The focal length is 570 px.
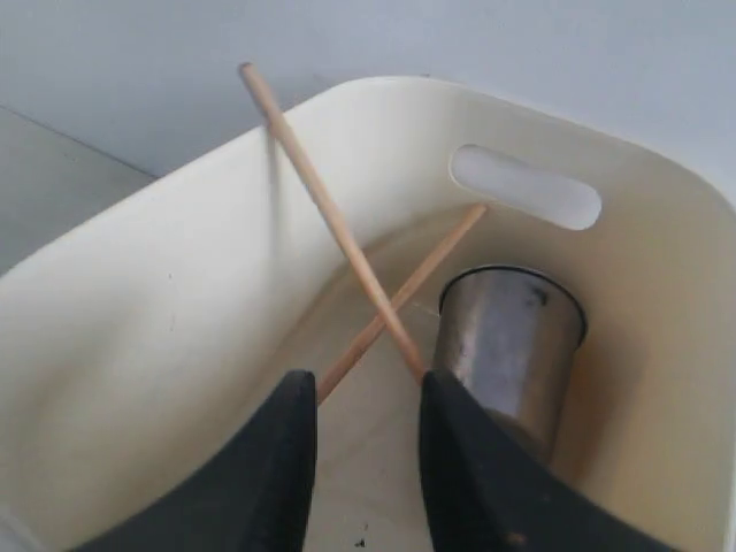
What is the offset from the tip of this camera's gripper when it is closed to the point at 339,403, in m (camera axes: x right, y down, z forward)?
(-0.015, 0.042, 0.166)

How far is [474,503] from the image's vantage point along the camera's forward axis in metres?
0.075

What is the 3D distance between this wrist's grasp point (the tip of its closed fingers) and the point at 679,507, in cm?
8.9

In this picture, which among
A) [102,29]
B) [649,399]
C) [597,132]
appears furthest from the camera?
[102,29]

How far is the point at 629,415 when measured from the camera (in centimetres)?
23.1

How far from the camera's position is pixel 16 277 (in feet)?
0.478

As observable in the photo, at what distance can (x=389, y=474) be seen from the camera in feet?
0.859

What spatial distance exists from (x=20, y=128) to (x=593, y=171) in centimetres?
42.9

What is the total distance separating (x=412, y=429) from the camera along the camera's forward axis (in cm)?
28.0

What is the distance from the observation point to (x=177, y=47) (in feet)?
1.144

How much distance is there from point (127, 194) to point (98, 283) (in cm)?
25.8

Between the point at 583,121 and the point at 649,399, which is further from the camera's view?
the point at 583,121

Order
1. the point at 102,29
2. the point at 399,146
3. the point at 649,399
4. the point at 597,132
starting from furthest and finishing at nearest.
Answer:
the point at 102,29
the point at 399,146
the point at 597,132
the point at 649,399

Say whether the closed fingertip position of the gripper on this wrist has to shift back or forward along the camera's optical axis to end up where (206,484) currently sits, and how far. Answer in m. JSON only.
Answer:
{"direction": "back", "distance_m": 0.045}

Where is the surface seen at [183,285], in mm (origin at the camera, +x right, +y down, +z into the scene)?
(-66, 12, 207)

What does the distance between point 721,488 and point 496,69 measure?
0.629 ft

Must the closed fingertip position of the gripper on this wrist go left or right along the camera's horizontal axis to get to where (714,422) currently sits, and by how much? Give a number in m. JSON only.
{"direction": "right", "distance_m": 0.092}

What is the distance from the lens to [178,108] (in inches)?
14.88

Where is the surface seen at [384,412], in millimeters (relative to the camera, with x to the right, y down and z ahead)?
(10, 80, 285)

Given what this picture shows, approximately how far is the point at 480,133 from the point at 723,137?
0.100 m

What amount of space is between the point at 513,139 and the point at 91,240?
0.190 metres

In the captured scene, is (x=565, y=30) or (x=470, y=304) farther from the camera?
(x=470, y=304)

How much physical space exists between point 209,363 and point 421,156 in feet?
0.473

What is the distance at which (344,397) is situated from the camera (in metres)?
0.289

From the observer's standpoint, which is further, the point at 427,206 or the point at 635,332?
the point at 427,206

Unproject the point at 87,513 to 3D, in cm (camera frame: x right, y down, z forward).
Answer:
(-9.5, 8.9, 19.6)

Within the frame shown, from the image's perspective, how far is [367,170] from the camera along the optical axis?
0.289 m
